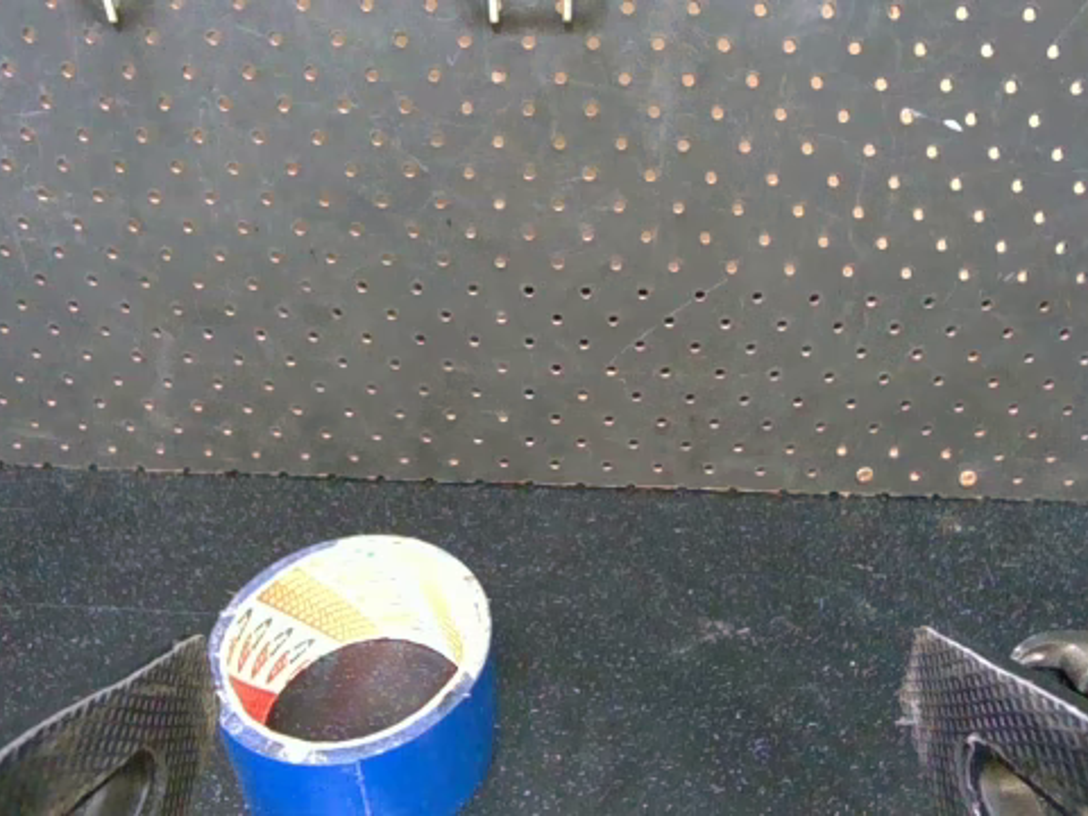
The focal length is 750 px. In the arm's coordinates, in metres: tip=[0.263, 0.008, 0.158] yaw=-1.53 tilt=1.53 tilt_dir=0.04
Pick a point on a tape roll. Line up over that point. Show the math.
Tape roll: at (359, 676)
Where the gripper would land: below the image
Offset right in the image ≈ -0.076 m
Offset up in the image ≈ 0.118 m
Image right, in the arm's axes = (cos(yaw), sin(yaw)) = (cos(-1.53), sin(-1.53)) = (0.041, -0.999)
Image up, in the arm's axes = (-sin(yaw), cos(yaw)) = (0.999, 0.041)
Move = offset right × image right + offset up × image up = -0.076 × (0.041, -0.999) + 0.118 × (0.999, 0.041) = (0.115, 0.081) m
New position = tip + move = (0.263, 0.008) + (0.115, 0.081) = (0.378, 0.089) m
Distance to move = √(0.115² + 0.081²) = 0.141 m
Lined up already (within 0.02 m)? 0.141 ≥ 0.02, so no
